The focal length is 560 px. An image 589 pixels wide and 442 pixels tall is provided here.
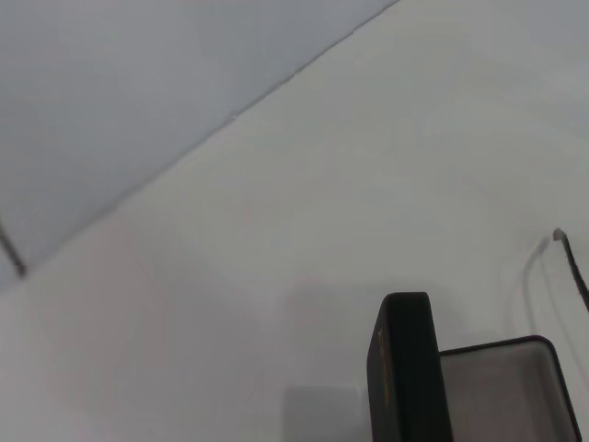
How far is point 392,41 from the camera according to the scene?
1.660ft

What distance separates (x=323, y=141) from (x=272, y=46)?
3.37 inches

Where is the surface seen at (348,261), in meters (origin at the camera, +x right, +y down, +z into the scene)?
(0.039, 0.024, 0.363)

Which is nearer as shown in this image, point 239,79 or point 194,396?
point 194,396

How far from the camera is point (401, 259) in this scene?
0.361 m

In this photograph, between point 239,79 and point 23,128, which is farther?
point 239,79

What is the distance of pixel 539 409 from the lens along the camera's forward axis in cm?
29.8

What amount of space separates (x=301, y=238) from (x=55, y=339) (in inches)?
6.55

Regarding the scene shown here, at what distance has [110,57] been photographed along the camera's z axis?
331 millimetres

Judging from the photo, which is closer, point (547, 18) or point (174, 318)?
point (174, 318)

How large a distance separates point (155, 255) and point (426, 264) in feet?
0.586

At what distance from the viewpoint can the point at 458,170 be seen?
0.403 m

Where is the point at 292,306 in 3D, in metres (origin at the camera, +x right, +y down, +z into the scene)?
(0.002, 0.051, 0.347)

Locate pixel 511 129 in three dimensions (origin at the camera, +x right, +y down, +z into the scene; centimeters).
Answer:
(16.7, -7.1, 42.5)

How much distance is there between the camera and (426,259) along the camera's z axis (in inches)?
14.13

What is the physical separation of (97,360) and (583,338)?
0.917 feet

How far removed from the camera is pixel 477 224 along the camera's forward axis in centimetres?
37.2

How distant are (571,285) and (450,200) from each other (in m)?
0.093

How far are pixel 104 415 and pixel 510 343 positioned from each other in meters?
0.233

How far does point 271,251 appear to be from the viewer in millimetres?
374

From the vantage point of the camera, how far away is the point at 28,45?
28.9 cm
